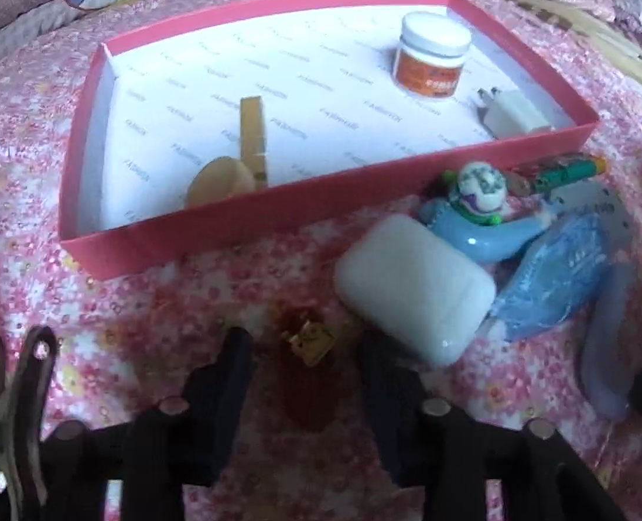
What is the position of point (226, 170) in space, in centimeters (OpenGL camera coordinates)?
(-3.9, 3.7, -14.1)

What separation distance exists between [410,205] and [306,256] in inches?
2.13

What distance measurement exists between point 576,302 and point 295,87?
187 millimetres

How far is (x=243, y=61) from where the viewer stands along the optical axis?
209 mm

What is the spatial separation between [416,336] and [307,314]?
4.2cm

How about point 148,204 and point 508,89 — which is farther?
point 508,89

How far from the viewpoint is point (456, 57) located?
169mm

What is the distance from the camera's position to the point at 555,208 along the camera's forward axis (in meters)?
0.16

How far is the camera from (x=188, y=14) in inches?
7.60

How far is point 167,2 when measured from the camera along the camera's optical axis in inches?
14.18

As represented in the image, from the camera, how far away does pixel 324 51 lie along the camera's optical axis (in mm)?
216

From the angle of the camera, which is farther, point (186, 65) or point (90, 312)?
point (186, 65)

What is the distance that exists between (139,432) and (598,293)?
184 millimetres

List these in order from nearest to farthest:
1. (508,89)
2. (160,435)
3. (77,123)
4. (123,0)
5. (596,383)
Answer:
(160,435) < (596,383) < (77,123) < (508,89) < (123,0)

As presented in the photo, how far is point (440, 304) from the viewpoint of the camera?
0.383ft

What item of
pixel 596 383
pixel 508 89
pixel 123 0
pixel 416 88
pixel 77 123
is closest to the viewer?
pixel 596 383

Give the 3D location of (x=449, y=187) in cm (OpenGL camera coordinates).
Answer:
(5.3, 2.9, -13.9)

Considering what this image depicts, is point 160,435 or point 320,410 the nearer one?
point 160,435

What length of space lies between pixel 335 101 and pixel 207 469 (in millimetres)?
186

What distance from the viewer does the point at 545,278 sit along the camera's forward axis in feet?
0.40

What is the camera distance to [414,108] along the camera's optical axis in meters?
0.19

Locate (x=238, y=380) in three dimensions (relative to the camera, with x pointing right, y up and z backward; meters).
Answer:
(-0.022, -0.033, -0.093)

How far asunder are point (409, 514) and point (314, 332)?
2.94 inches
